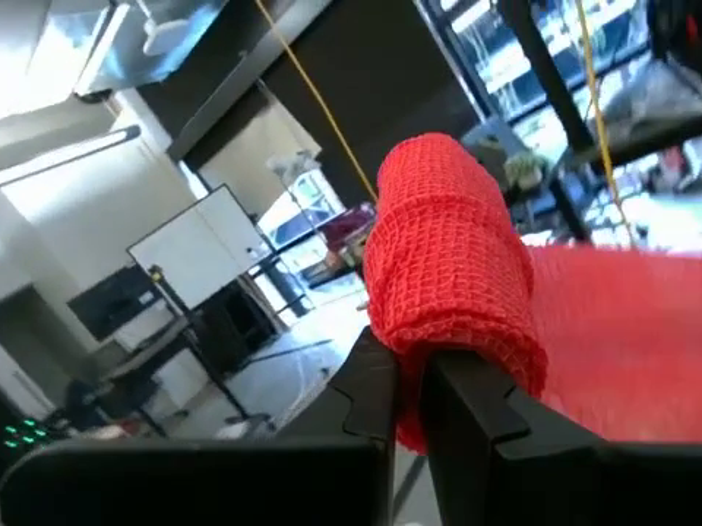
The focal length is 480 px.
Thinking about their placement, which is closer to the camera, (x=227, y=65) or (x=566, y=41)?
(x=566, y=41)

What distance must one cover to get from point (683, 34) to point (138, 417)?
12.576 ft

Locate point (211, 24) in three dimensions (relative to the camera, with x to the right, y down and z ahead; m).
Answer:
(-1.125, -1.927, 3.827)

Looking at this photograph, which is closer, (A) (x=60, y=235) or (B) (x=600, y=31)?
(B) (x=600, y=31)

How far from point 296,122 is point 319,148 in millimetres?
294

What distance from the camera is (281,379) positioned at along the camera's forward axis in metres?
4.40

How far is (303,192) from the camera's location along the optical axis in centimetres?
421.9

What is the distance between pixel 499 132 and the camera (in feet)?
8.41

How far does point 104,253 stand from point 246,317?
151.0cm

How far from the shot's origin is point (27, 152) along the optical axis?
3820 mm

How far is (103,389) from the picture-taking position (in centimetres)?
336.1

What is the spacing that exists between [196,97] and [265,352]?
269.2cm

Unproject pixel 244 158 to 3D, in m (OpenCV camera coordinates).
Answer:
(-0.974, -0.961, 4.378)

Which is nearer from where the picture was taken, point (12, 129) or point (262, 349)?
point (12, 129)

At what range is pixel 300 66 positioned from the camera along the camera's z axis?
3648 millimetres

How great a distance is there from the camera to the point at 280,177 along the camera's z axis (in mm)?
4280

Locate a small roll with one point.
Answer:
(454, 250)

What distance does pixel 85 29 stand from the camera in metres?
3.01
